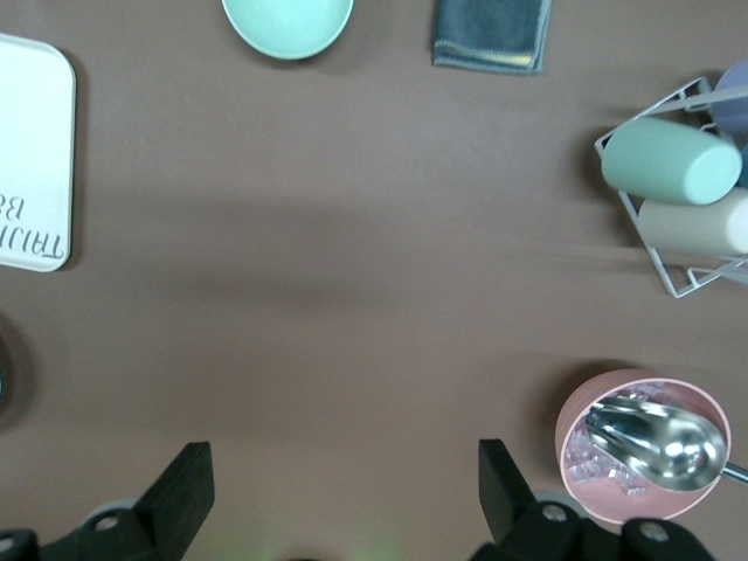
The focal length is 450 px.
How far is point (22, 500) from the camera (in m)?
0.656
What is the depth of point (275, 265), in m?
0.568
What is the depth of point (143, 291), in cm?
57.8
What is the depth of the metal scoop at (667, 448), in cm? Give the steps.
True size: about 9.4 cm
Edges: (652, 480), (687, 410)
Size in the image = sqrt((687 - 652)^2 + (480 - 410)^2) = 78 px
Distance from the camera = focal length * true size / size in the image = 450 * 9.4 / 78 = 54.2 cm
